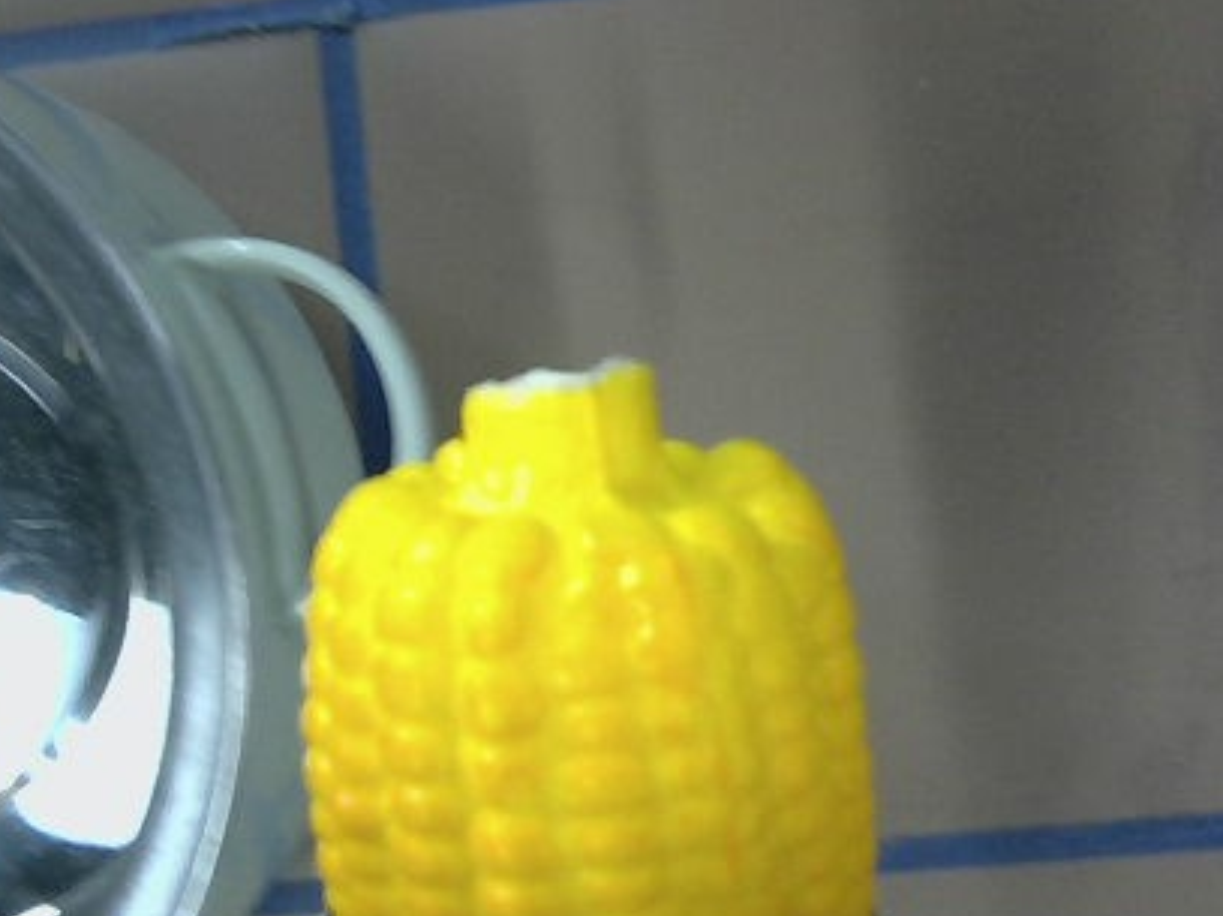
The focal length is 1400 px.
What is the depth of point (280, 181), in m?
0.373
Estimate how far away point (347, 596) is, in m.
0.115
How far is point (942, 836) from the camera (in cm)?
37.3
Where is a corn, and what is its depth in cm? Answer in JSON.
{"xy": [590, 791], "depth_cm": 10.7}
